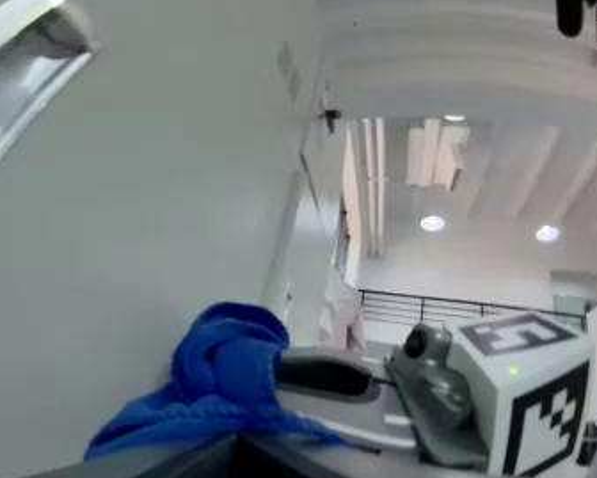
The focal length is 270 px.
The spot at <137, 173> has a depth from the camera of 12.2 centimeters.
The spot at <324, 231> has a depth from the camera of 52.1 centimeters.
Relative to the camera, the spot at <29, 461> sits at a depth of 4.8 centimeters.
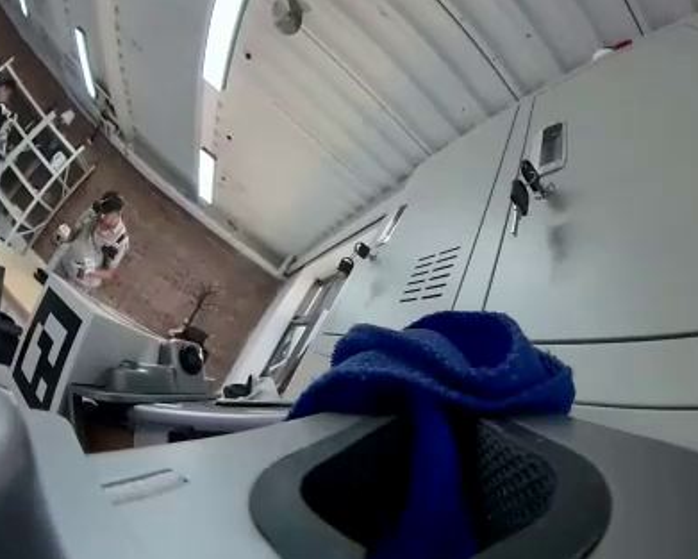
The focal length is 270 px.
The cloth near <434, 365> has a depth from the camera of 9.0 centimeters.
The spot at <331, 250> has a depth from the camera of 319.6 centimeters.
Relative to the camera, the spot at <654, 179> sits at a depth of 9.0 centimeters.
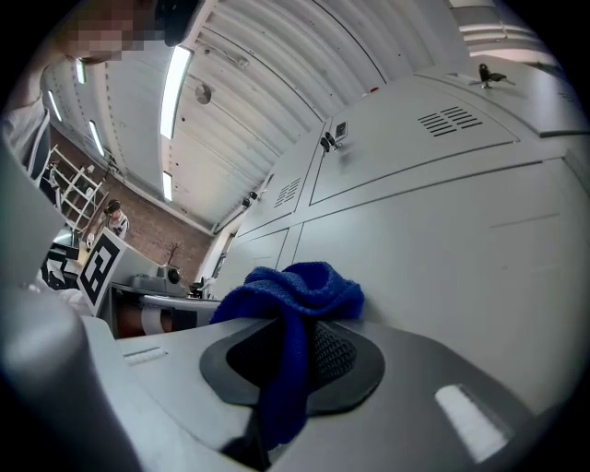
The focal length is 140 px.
The spot at <210, 241> has a depth from the camera of 412.3 centimeters.
The cloth near <295, 287> has a depth from the camera of 9.2 centimeters.
Relative to the camera, the spot at <269, 236> sits at a depth of 24.2 centimeters.
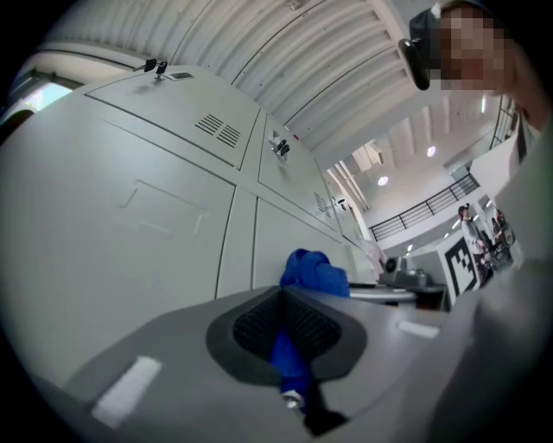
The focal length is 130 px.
The spot at <232, 190> has a depth from the camera of 13.9 centimeters.
The cloth near <313, 271> has a depth from the camera of 9.7 centimeters.
Relative to the camera, the spot at <255, 234> sits at a depth of 13.7 centimeters.
